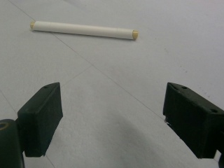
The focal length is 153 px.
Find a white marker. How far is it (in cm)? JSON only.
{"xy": [84, 29], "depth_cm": 20.3}
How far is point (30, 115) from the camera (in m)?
0.06
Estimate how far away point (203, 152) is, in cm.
6.8
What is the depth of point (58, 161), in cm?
11.7
